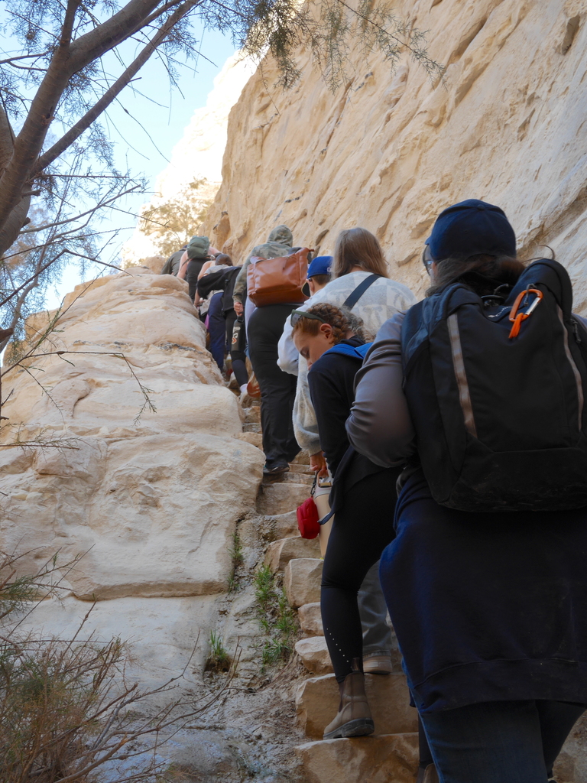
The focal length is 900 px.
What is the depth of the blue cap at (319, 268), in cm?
472.0
